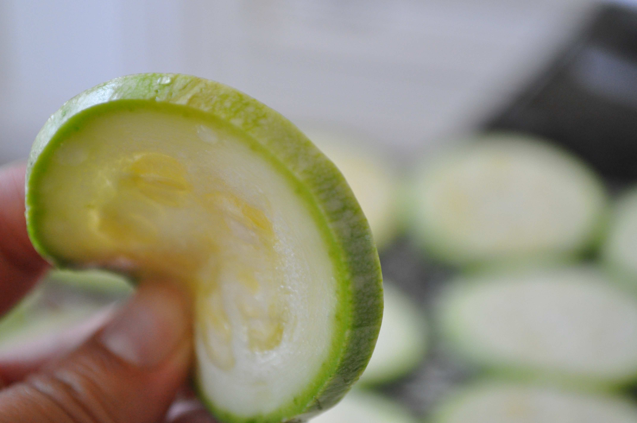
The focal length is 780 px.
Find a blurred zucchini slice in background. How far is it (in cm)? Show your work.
Pixel: (507, 202)
Edge pixels: (411, 204), (604, 201)
Size in the image = sqrt((604 - 411)**2 + (204 - 201)**2) = 193 px
True size ~ 6.2 cm
Depth = focal length * true size / size in the image = 780 * 6.2 / 193 = 25.1 cm
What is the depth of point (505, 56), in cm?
30.4
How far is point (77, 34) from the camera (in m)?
0.326
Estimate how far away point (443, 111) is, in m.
0.325
